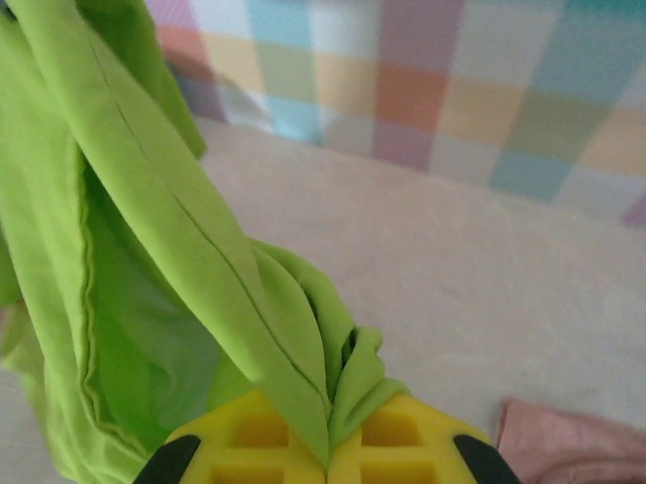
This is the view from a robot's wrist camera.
quick check: the spot at pixel <357, 211> or the spot at pixel <462, 335> closer to cam? the spot at pixel <462, 335>
What's the camera depth reading for the spot at pixel <372, 24> in millimetres? 451 millimeters
What's the camera's distance to the spot at pixel <500, 125> in millimetres? 489 millimeters
Report the depth value at the spot at pixel <287, 434>. Answer in millimetres. 70 millimeters
Give me the depth of the spot at pixel <508, 372>. Answer in millimetres. 440 millimeters
